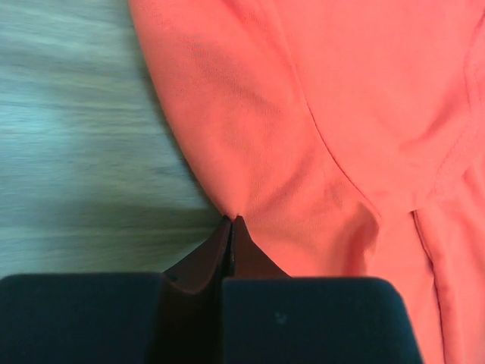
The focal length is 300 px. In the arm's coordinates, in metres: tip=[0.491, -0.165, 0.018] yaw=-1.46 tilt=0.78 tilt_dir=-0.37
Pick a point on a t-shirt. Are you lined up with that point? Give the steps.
T-shirt: at (326, 114)
Spot straight below the gripper: (231, 217)
Gap right in the picture ≈ 0.057 m
Gap up in the picture ≈ 0.051 m
Picture right, in the arm's axes = (cos(yaw), sin(yaw)) = (cos(-1.46), sin(-1.46)) = (0.111, -0.994)
Picture up, in the arm's axes = (-sin(yaw), cos(yaw)) = (0.994, 0.111)
Move = gap right × picture right + gap up × picture up = 0.057 × (0.111, -0.994) + 0.051 × (0.994, 0.111) = (0.057, -0.051) m
Target = tip + move = (0.491, -0.165) + (0.057, -0.051) = (0.548, -0.216) m
Length of the move = √(0.057² + (-0.051)²) = 0.076 m
Lined up (within 0.02 m)? 0.076 ≥ 0.02, so no
